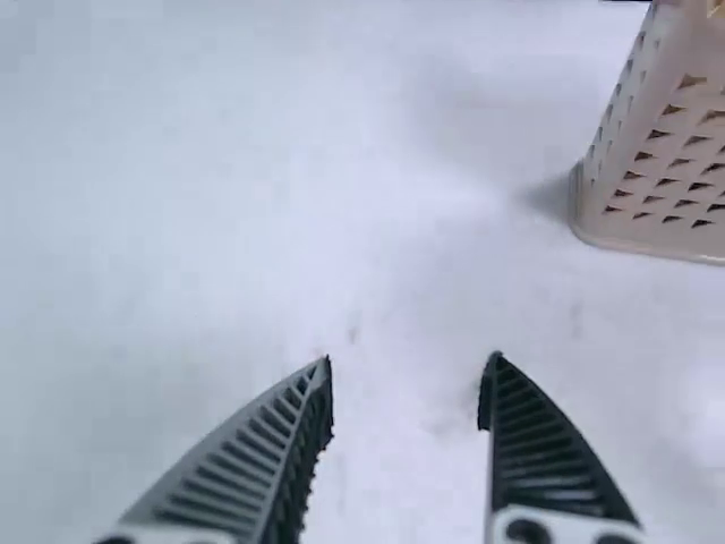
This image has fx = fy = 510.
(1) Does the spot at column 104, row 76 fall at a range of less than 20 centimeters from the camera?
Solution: No
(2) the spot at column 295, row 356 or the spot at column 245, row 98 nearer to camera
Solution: The spot at column 295, row 356
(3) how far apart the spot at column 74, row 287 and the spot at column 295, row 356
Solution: 16.4 centimeters
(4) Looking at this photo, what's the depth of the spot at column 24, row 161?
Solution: 40.7 centimeters
